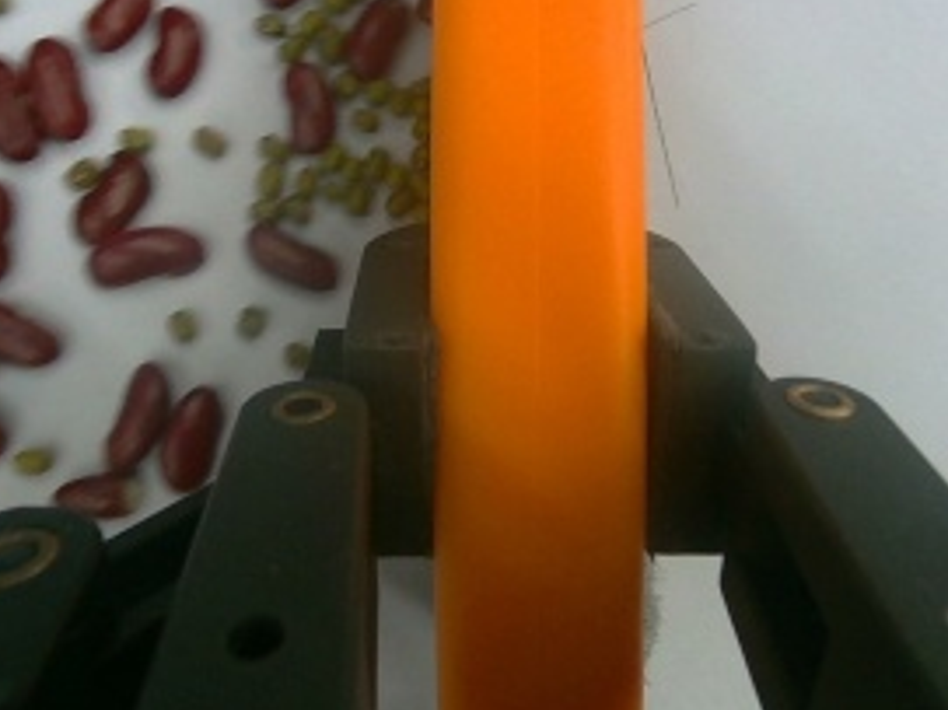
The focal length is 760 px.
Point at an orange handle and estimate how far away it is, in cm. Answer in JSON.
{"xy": [536, 78], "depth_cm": 6.9}
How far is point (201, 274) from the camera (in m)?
0.123
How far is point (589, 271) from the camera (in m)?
0.069
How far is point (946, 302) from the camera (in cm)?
16.7
